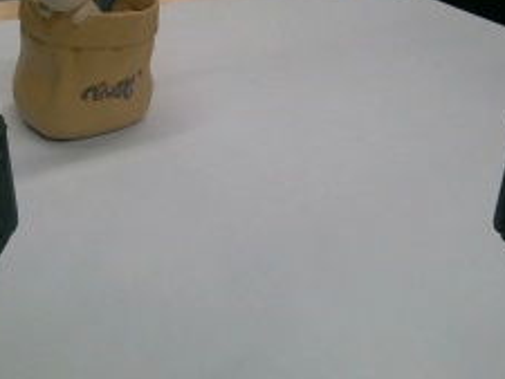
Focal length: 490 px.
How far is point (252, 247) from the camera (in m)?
0.233
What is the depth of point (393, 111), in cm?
37.5
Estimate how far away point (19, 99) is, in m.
0.279
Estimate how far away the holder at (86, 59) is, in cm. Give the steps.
Real size ≈ 7.4 cm
Opposite edges: (18, 16), (157, 25)
Size in the image = √((157 − 18)² + (25 − 16)²) = 139 px
Distance = focal length × real size ÷ size in the image = 490 × 7.4 ÷ 139 = 26.1 cm
